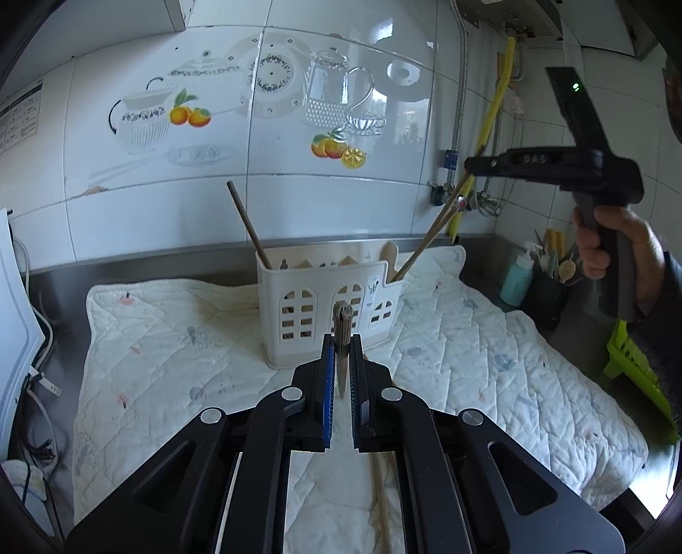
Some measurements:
<question>what is distance of pixel (531, 143) to the camera
[A] 0.120 metres
[B] 0.245 metres
[C] 1.018 metres
[D] 0.499 metres</question>
<answer>D</answer>
<question>Distance between pixel (531, 143) and pixel (180, 283) please
[A] 0.454 metres
[B] 0.845 metres
[C] 2.931 metres
[D] 1.574 metres</question>
<answer>B</answer>
<question>camera to pixel (299, 73) distance pls
[A] 0.523 metres
[B] 0.311 metres</question>
<answer>B</answer>
<question>depth from camera for pixel (213, 403)
[A] 0.249 metres
[B] 0.359 metres
[C] 0.518 metres</question>
<answer>A</answer>
<question>Under 0.2 metres from the camera, pixel (180, 283)?
[A] No
[B] Yes</question>
<answer>A</answer>
